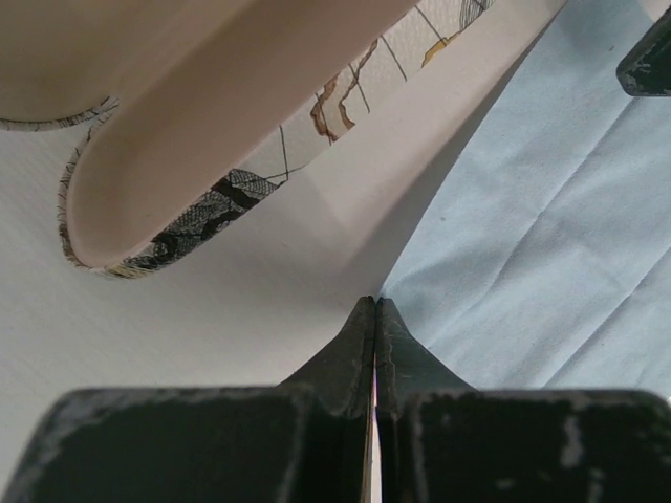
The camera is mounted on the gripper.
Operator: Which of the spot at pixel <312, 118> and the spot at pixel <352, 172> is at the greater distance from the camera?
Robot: the spot at pixel <352, 172>
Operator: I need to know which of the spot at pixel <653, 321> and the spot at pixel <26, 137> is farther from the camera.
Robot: the spot at pixel <653, 321>
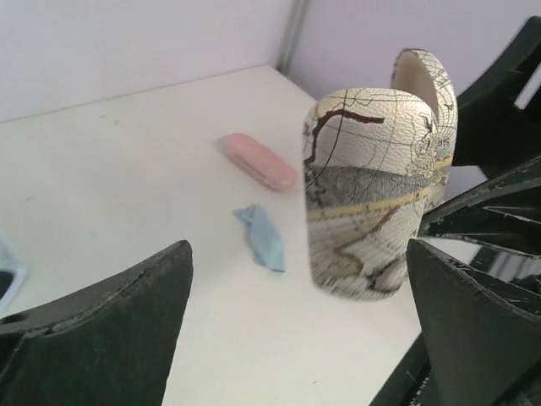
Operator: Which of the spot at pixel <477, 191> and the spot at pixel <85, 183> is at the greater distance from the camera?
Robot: the spot at pixel <85, 183>
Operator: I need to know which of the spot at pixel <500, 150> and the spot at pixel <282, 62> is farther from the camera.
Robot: the spot at pixel <282, 62>
